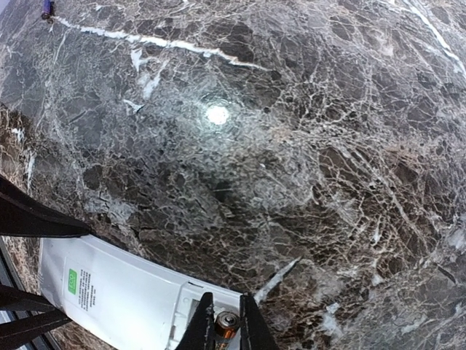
Query: From the wrist camera view, how far is the copper-coloured battery at (227, 322) from the fingertips? In cm, please.
Result: 1.5 cm
